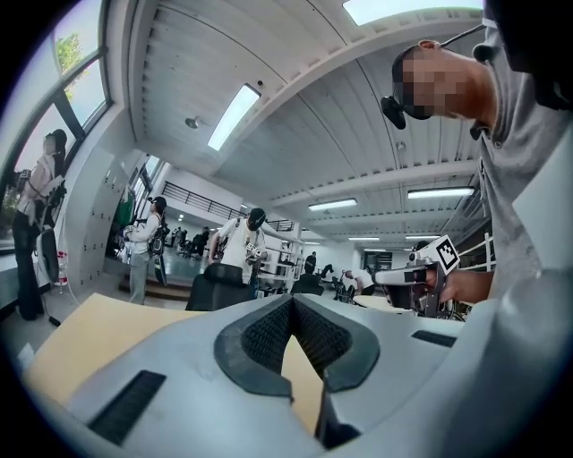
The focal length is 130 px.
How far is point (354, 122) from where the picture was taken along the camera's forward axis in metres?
1.351

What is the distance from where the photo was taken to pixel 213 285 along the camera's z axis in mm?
967

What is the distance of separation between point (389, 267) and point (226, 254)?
5.782 m

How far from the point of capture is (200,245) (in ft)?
17.085

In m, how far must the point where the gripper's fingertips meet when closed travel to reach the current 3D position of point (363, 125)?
2.043

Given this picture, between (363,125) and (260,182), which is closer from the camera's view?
(363,125)

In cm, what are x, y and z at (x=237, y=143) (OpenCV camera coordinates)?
(-78.8, -127.9, 178.5)

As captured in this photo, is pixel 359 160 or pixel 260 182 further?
pixel 260 182

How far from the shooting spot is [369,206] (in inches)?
127.57

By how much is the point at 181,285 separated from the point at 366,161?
3.947 metres

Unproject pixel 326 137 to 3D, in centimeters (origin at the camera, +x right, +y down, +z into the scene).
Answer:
(51.3, -128.1, 167.1)

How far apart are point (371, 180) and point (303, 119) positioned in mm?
1568

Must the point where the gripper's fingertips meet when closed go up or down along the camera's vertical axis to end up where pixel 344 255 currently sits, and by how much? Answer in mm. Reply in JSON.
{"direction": "down", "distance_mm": 966}

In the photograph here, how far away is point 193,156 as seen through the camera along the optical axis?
2416mm

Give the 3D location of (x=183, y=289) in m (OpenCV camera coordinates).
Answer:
(-2.019, 1.166, 2.048)

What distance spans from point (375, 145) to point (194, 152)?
10.878 ft

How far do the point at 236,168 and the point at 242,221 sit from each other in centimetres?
192.7

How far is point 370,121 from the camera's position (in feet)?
4.115

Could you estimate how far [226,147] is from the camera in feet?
6.353

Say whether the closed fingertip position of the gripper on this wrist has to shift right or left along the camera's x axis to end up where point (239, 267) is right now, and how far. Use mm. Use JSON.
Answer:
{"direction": "left", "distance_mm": 429}

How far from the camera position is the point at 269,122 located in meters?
1.597

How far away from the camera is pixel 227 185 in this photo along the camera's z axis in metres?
3.189

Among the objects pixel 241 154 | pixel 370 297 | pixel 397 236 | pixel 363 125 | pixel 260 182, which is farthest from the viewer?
pixel 397 236

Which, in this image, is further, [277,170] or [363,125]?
[277,170]

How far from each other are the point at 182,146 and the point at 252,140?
1619 mm

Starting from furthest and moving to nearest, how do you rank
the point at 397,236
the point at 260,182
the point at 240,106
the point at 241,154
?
1. the point at 397,236
2. the point at 260,182
3. the point at 241,154
4. the point at 240,106

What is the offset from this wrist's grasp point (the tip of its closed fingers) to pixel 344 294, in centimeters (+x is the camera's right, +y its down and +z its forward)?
(114.4, 136.8, 248.8)
